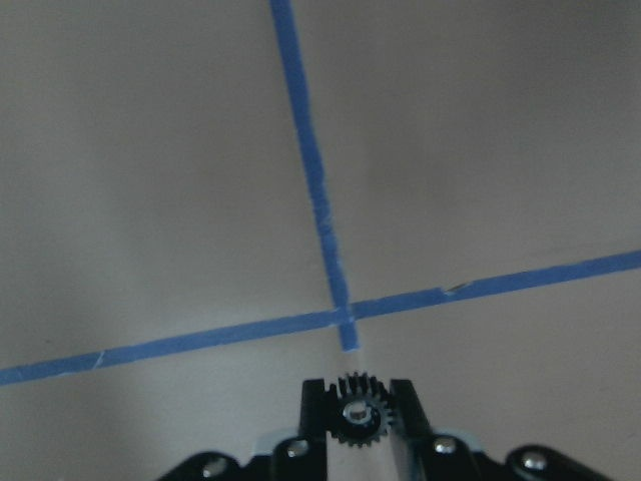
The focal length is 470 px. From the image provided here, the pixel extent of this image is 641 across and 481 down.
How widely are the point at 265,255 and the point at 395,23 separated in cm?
13.1

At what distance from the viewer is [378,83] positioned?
22.9 cm

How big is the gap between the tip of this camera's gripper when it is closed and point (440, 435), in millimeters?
48

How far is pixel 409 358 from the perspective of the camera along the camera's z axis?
10.28 inches

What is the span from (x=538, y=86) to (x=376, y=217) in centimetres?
10.2

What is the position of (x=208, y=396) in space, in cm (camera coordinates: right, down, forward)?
(-6.5, 8.9, 26.6)

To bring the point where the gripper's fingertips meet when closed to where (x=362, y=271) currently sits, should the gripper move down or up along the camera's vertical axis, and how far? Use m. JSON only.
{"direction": "up", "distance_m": 0.041}

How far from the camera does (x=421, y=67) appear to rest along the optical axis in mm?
227

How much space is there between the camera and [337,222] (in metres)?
0.244

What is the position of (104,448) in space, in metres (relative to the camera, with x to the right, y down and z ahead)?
(-0.129, 0.123, 0.274)

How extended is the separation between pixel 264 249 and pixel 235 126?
0.064m

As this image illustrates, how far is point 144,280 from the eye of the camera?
0.822 feet

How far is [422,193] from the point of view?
24.1 cm

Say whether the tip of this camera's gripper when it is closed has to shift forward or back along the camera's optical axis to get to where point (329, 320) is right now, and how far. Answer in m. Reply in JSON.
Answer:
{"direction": "forward", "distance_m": 0.096}

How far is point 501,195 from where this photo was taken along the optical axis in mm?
241

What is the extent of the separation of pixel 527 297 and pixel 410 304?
0.209 ft

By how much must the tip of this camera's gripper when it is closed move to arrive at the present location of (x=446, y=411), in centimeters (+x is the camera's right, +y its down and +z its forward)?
(5.9, 4.1, 10.8)

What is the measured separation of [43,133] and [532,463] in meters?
0.250

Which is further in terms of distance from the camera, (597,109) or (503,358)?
(503,358)

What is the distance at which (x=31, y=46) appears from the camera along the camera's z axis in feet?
0.735

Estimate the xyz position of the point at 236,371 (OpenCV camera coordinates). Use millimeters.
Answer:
(-48, 74, 263)

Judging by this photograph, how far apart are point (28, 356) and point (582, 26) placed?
337 mm

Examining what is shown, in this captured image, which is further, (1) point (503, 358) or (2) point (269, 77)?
(1) point (503, 358)

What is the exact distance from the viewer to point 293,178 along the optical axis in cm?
23.9
